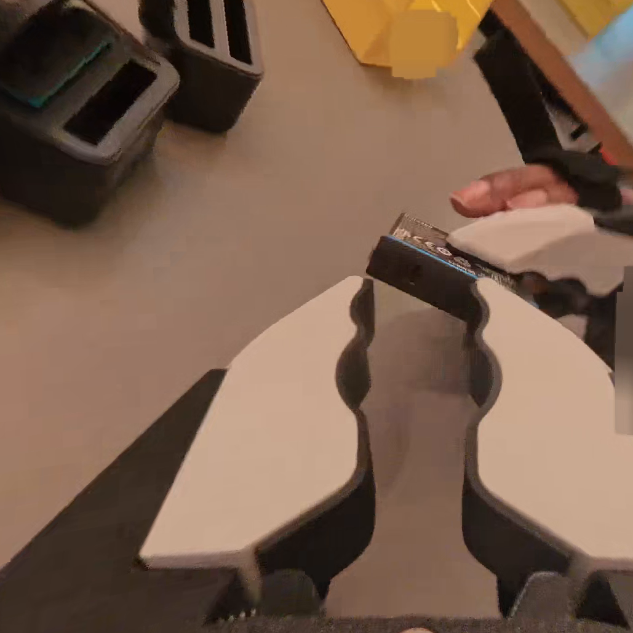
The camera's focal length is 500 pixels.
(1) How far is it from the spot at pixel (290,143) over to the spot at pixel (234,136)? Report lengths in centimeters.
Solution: 3.9 centimeters.
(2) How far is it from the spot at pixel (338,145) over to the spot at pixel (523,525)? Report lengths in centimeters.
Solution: 34.3 centimeters.
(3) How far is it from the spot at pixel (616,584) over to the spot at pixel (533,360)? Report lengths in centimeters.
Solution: 4.4 centimeters.
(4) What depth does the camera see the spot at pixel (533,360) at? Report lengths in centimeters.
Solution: 8.9 centimeters.
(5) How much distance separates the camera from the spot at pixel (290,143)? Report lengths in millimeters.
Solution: 342 millimeters.
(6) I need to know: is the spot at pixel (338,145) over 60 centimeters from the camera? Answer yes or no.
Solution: No.
